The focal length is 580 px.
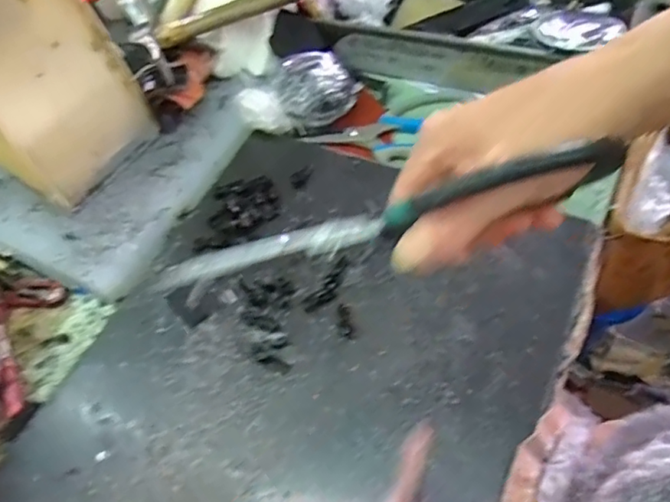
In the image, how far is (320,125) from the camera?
21.65 inches

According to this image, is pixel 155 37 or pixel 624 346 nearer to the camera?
pixel 155 37

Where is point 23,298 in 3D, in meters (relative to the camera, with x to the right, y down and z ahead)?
(-0.258, 0.039, 0.484)

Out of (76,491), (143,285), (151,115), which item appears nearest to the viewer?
(76,491)

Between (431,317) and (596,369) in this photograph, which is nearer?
(431,317)

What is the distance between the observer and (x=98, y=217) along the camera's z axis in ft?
1.611

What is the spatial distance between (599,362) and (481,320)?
0.801m

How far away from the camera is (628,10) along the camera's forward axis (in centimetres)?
52.3

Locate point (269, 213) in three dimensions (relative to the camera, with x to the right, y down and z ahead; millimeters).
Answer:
(-54, -31, 475)

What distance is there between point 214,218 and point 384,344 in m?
0.176

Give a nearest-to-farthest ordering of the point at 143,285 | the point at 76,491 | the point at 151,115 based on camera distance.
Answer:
1. the point at 76,491
2. the point at 143,285
3. the point at 151,115

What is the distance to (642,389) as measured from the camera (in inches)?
42.03

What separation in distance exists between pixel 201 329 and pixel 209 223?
0.308 feet

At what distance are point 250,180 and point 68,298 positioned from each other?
179mm

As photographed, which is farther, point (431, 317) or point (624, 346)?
point (624, 346)

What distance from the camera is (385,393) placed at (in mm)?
374

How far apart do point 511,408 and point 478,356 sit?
0.038m

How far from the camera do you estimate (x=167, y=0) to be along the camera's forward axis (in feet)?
1.928

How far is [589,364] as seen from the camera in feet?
3.552

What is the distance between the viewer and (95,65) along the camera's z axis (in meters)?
0.476

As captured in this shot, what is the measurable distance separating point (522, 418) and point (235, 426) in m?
0.180

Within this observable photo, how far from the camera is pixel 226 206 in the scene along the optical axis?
47.2 cm

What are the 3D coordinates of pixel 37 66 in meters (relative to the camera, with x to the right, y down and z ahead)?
(-0.225, -0.140, 0.441)
